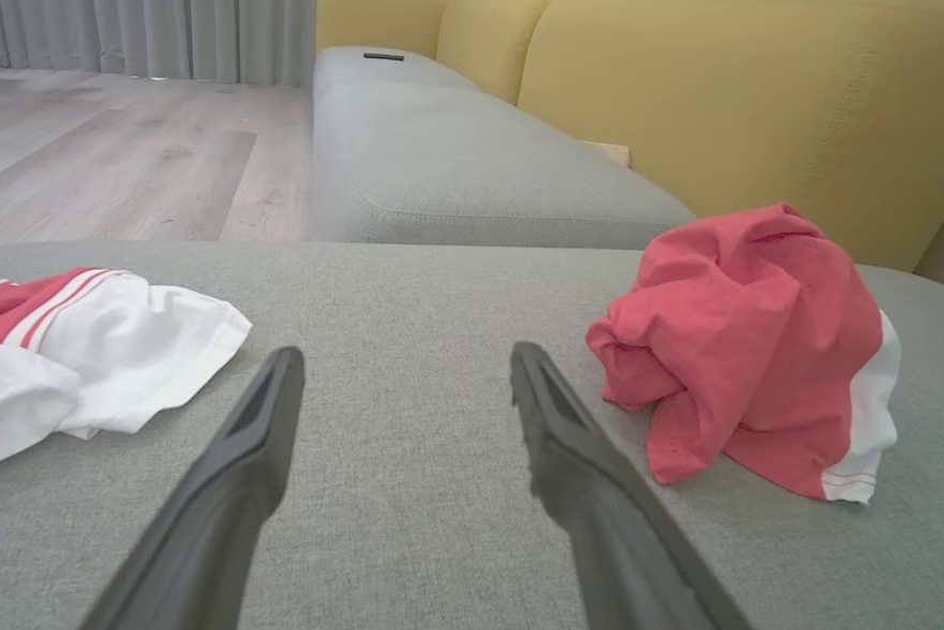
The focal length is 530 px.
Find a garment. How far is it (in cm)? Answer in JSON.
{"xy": [745, 338], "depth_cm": 23.0}
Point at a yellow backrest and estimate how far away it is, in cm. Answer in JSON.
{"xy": [807, 96], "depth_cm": 68.4}
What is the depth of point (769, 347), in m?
0.230
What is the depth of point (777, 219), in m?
0.254
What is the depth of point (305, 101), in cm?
309.5
